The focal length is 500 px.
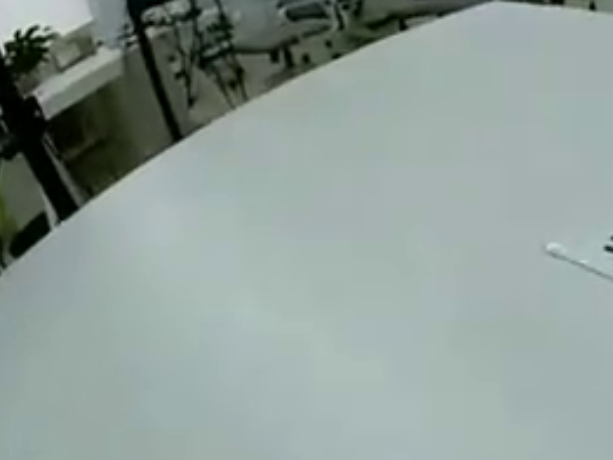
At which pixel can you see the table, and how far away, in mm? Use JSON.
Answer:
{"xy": [254, 313], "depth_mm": 292}

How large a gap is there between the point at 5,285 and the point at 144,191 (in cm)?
18.4

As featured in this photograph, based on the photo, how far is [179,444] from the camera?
230 mm

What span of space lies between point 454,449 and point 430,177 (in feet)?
0.728

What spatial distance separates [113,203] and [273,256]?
0.875ft

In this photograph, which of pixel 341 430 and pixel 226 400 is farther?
pixel 226 400

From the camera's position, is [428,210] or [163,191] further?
[163,191]

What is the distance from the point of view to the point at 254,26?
9.714ft

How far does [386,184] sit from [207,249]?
0.141 meters

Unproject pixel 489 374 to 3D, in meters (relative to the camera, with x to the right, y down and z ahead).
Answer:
(0.082, 0.065, 0.207)

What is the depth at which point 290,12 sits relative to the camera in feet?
9.592

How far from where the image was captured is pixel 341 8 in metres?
3.272

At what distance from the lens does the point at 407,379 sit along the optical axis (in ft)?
0.722

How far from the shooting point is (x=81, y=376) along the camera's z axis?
301 millimetres

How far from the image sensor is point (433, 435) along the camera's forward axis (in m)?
0.191

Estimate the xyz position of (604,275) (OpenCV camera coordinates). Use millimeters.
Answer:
(160, 20, 233)

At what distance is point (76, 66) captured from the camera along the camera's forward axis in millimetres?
2263
